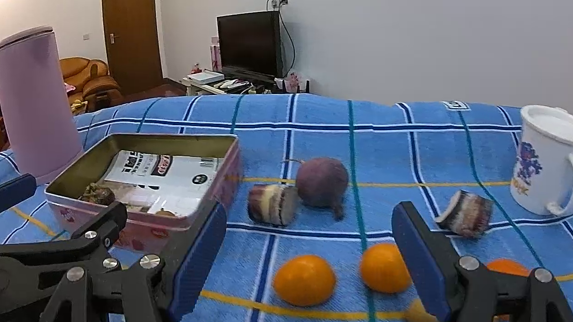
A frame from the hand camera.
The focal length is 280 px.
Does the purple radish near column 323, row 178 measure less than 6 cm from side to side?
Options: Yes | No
Yes
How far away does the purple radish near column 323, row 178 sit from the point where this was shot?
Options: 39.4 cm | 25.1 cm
25.1 cm
